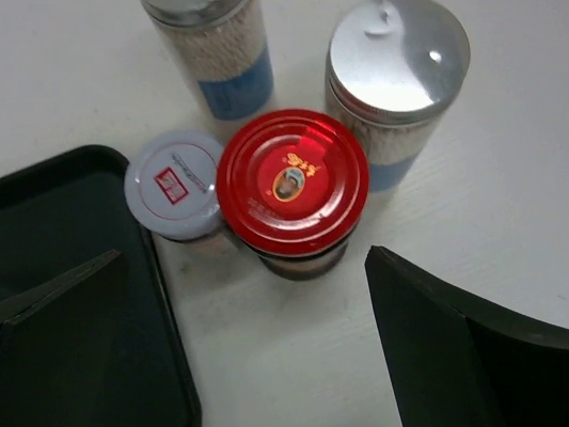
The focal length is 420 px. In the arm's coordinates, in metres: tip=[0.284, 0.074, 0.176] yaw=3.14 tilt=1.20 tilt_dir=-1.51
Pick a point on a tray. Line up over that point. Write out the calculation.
Tray: pixel (20, 230)
Going straight down, the gripper lands at: (287, 300)
Error right in the image ≈ -0.212 m
Error up in the image ≈ 0.060 m
Image right, in the arm's axes = (cos(yaw), sin(yaw)) = (cos(3.14), sin(3.14)) = (-1.000, 0.002)
Image up, in the arm's axes = (-sin(yaw), cos(yaw)) = (-0.002, -1.000)
Move = error right * image right + error up * image up = -0.212 * (-1.000, 0.002) + 0.060 * (-0.002, -1.000) = (0.212, -0.060) m
New position = tip + move = (0.284, 0.074) + (0.212, -0.060) = (0.496, 0.014) m
Distance to move = sqrt(0.212^2 + (-0.060)^2) = 0.220 m
Already lined up (within 0.02 m)? 0.220 >= 0.02, so no
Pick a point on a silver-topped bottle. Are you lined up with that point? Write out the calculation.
Silver-topped bottle: pixel (398, 59)
Going straight down, the gripper lands at: (287, 300)
Error right in the image ≈ 0.063 m
Error up in the image ≈ 0.080 m
Image right, in the arm's axes = (cos(yaw), sin(yaw)) = (cos(3.14), sin(3.14)) = (-1.000, 0.002)
Image up, in the arm's axes = (-sin(yaw), cos(yaw)) = (-0.002, -1.000)
Move = error right * image right + error up * image up = 0.063 * (-1.000, 0.002) + 0.080 * (-0.002, -1.000) = (-0.063, -0.080) m
New position = tip + move = (0.284, 0.074) + (-0.063, -0.080) = (0.221, -0.006) m
Distance to move = sqrt((-0.063)^2 + (-0.080)^2) = 0.102 m
Lined up (within 0.02 m)? 0.102 >= 0.02, so no
